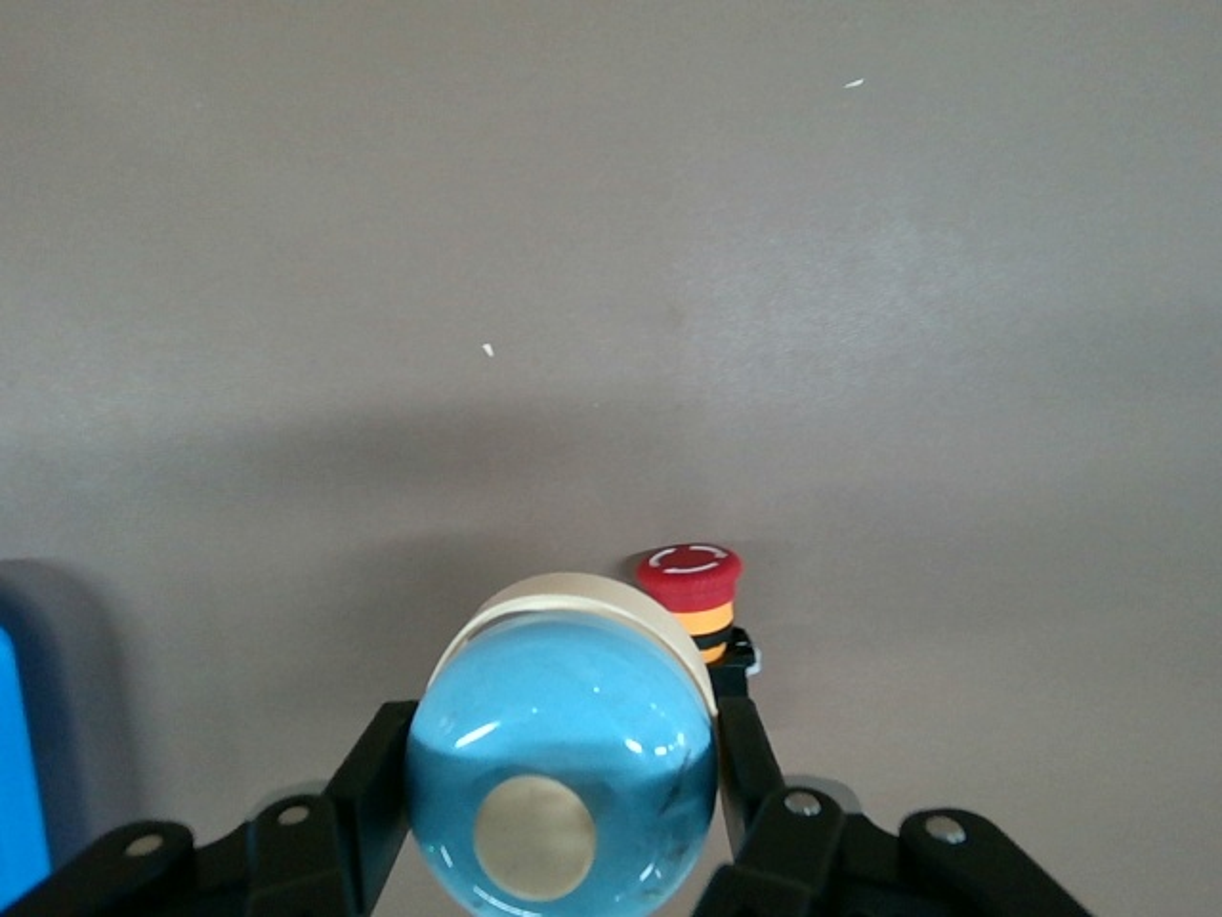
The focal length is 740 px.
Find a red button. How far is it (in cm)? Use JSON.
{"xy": [690, 577], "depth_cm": 26.0}
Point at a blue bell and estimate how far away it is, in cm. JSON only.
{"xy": [562, 749], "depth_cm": 11.9}
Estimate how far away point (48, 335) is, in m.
0.276
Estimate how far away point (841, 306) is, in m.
0.279
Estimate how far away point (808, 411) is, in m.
0.284
